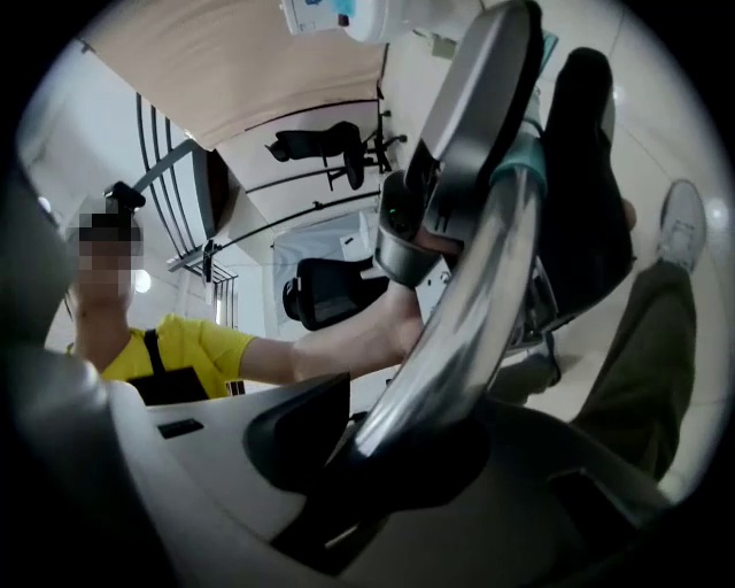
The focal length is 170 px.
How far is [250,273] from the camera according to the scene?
10.103ft

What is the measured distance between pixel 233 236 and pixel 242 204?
0.621 metres

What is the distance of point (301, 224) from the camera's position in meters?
2.734

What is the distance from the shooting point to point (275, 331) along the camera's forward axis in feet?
8.915

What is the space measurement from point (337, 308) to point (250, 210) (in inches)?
113.83

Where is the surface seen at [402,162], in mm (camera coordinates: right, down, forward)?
(326, -1285, 1474)

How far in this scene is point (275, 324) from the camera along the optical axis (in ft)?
8.988

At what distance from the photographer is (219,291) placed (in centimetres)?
344.6

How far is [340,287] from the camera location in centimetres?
108.6

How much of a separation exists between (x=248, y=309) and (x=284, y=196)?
2.151 m

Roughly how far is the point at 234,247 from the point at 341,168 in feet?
7.291

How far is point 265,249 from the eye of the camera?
2.859 meters

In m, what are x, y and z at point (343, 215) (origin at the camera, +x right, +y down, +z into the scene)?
(-0.419, -1.266, 2.704)

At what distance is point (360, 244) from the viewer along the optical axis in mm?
2394

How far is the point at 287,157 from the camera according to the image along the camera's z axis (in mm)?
1397

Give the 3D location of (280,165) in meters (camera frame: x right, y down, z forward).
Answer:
(-1.065, -1.519, 1.686)
